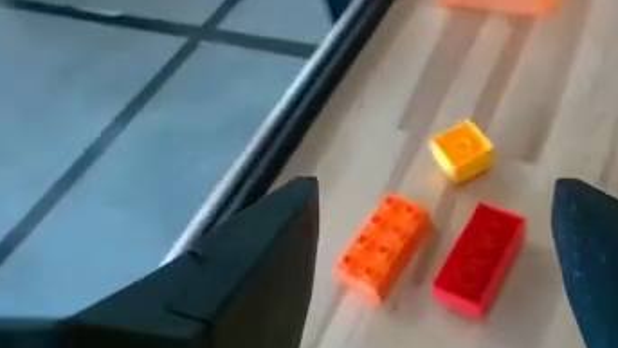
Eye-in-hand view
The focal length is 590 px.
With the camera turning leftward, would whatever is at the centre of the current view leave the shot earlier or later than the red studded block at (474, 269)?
Later
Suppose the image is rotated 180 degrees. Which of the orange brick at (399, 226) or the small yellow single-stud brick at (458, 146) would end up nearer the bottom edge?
The small yellow single-stud brick
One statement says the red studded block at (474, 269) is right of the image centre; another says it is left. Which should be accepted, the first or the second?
The first
